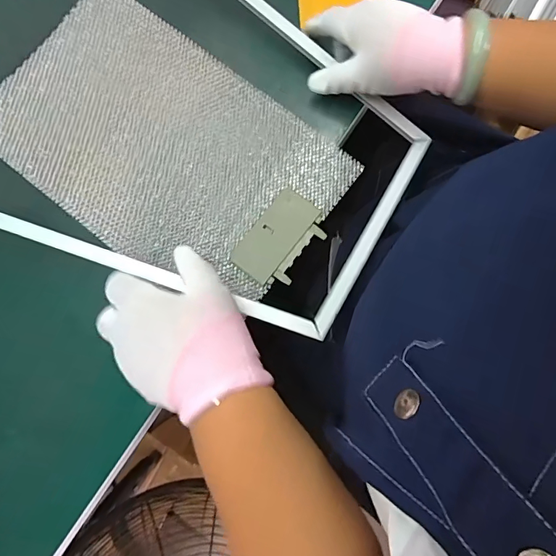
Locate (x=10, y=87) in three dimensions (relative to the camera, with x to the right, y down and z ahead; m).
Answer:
(-0.260, -0.190, 0.428)

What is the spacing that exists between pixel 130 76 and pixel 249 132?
5.36 inches

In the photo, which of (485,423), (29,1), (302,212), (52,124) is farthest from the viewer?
(29,1)

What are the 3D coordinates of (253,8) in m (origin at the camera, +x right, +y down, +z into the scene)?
(-0.023, -0.253, 0.376)

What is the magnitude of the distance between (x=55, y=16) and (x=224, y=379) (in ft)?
1.532

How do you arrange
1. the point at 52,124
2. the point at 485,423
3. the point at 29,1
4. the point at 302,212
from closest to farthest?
the point at 485,423 → the point at 302,212 → the point at 52,124 → the point at 29,1

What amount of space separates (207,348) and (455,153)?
32.1 cm

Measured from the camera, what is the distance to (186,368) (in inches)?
11.60

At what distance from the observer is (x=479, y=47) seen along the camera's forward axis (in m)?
0.303

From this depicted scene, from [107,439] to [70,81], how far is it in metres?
0.355

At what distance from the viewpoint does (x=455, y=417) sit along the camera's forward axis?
184 millimetres

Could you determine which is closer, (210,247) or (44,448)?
(210,247)

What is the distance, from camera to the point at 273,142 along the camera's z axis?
391 mm

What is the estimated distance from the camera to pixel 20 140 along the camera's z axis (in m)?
0.421

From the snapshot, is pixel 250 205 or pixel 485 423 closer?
pixel 485 423

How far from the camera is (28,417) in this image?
442 millimetres

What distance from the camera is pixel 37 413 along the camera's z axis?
0.446 m

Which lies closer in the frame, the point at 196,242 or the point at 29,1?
the point at 196,242

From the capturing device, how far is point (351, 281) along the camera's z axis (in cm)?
35.7

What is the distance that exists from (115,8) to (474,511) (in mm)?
503

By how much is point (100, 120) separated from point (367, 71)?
0.857ft

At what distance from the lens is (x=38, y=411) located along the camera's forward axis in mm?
446

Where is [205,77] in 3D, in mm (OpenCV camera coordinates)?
(-70, -196, 402)
